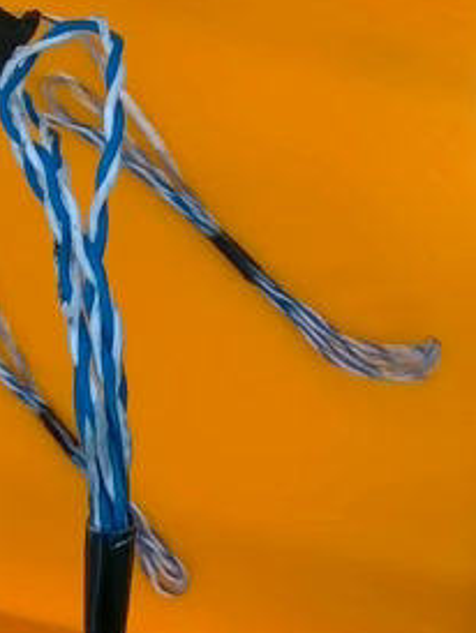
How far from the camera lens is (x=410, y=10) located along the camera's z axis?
0.881 feet

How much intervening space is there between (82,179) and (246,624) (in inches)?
6.14

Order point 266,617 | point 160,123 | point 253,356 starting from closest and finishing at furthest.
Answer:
1. point 160,123
2. point 253,356
3. point 266,617

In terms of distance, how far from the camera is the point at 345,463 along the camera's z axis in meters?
0.300

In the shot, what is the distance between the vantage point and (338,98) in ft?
0.889

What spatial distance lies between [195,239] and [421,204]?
0.069 metres

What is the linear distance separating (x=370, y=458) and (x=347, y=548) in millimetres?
32

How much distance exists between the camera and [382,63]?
0.271 metres

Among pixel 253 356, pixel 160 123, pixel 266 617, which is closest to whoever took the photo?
pixel 160 123

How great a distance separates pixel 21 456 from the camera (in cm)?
28.4

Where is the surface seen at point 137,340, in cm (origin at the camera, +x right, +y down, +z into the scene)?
(-3.1, 0.7, 28.0)

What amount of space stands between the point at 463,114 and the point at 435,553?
0.141 metres

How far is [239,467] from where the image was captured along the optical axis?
0.968 feet

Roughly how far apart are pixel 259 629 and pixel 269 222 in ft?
0.444

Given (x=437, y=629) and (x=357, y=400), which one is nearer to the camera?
(x=357, y=400)

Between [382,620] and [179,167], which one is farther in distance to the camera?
[382,620]

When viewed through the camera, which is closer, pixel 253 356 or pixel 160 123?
pixel 160 123

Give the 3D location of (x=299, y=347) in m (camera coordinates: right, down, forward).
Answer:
(0.018, 0.009, 0.288)

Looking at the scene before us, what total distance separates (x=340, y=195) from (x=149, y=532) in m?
0.122

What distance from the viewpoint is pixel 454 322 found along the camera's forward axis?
0.294 m

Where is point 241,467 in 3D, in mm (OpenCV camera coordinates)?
(0, 48, 295)

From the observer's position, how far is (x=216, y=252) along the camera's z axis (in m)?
0.276

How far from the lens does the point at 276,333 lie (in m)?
0.286
